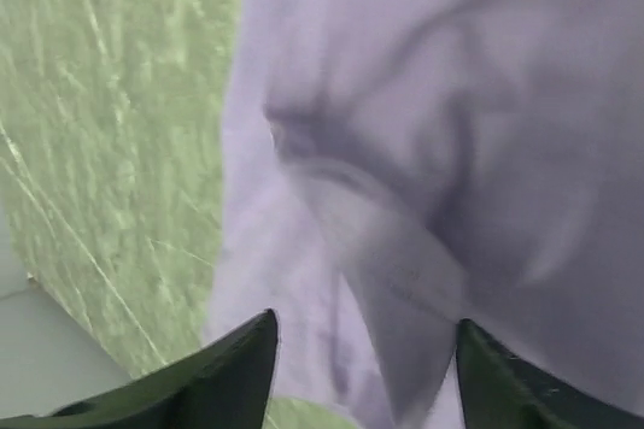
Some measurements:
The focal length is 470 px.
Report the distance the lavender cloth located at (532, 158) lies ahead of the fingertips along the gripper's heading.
3.7 cm.
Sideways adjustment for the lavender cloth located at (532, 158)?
Right by 5.1 cm.
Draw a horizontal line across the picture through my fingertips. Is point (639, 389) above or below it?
Below.
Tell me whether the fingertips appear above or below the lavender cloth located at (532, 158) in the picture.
Below.
